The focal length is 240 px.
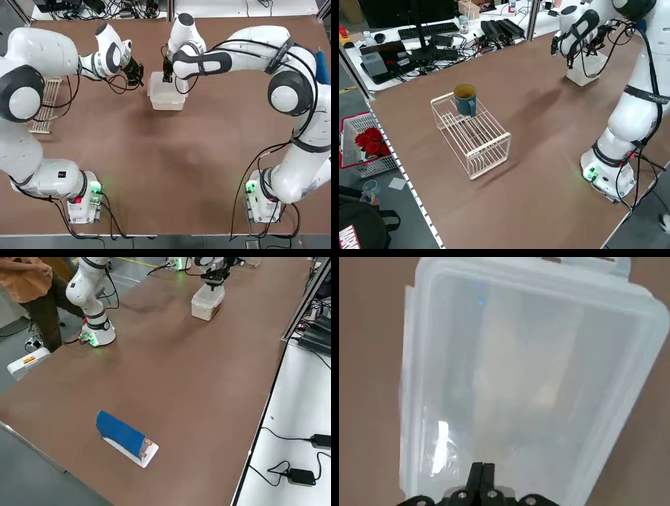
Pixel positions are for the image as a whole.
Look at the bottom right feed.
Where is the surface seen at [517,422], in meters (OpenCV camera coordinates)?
(0.015, 0.050, 0.283)

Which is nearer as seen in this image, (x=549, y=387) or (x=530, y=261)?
(x=530, y=261)

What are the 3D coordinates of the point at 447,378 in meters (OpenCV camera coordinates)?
(-0.064, -0.004, 0.263)

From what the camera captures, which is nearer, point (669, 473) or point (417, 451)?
point (417, 451)

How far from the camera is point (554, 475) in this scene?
312 mm

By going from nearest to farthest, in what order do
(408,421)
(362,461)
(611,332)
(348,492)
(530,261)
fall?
(530,261), (611,332), (408,421), (362,461), (348,492)

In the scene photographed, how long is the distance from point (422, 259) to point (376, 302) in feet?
0.242

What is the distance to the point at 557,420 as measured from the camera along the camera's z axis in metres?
0.286

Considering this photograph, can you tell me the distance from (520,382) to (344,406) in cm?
23.0

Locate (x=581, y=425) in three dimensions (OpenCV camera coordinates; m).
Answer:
(0.095, 0.055, 0.290)

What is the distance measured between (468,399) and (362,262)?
0.178 meters

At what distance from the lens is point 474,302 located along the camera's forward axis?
9.32 inches

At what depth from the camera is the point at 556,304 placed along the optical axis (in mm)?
239

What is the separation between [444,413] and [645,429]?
10.25 inches

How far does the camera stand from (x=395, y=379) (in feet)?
0.930

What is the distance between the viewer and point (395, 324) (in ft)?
0.850

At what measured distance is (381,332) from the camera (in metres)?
0.262

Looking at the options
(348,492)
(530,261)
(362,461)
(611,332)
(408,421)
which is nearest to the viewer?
(530,261)

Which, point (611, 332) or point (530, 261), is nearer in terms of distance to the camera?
point (530, 261)

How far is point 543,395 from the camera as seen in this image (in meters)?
0.272

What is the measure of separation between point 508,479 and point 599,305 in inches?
9.31

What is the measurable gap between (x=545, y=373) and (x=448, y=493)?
200mm

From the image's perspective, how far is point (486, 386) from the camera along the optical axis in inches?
10.48
